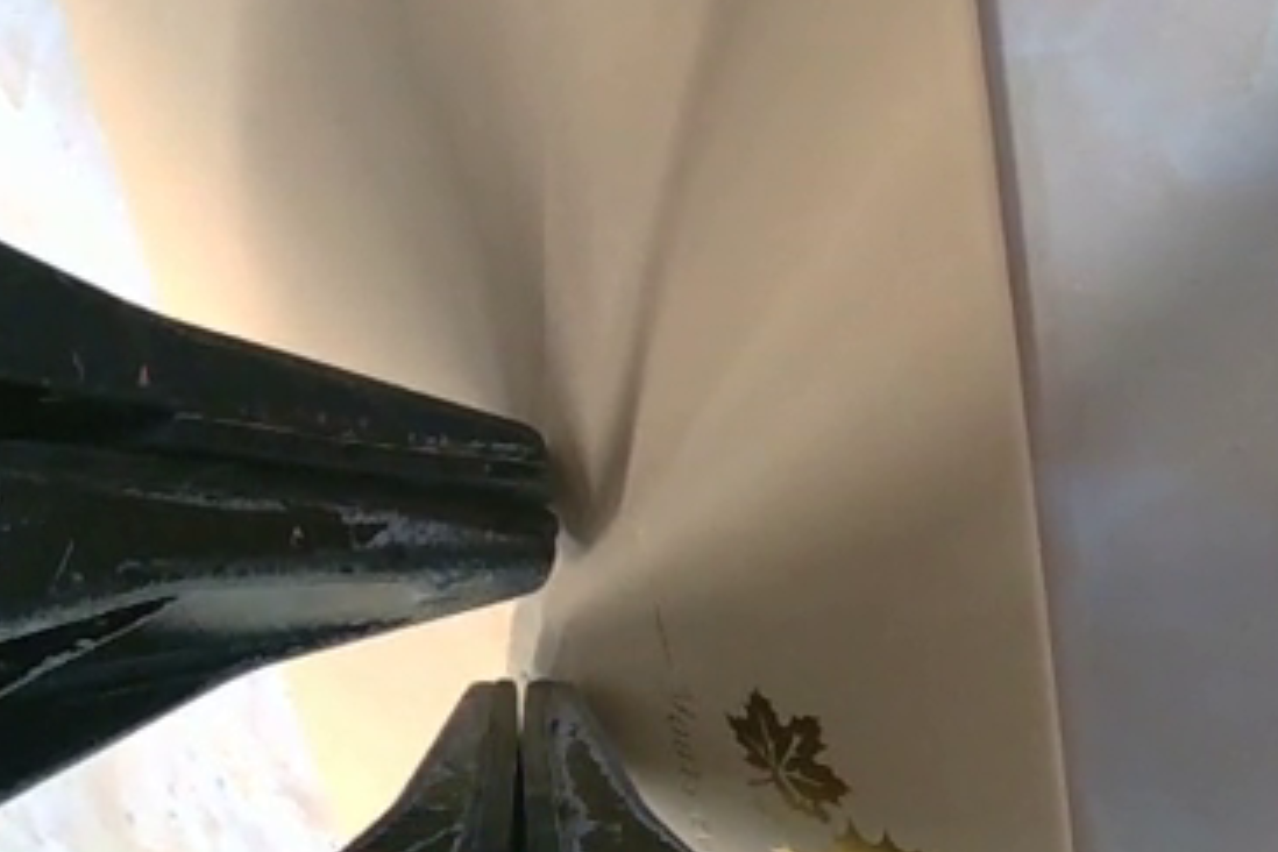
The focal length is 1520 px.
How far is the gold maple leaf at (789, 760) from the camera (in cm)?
13.7
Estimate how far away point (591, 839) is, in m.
0.10
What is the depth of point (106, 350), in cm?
9.9
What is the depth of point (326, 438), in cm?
11.1
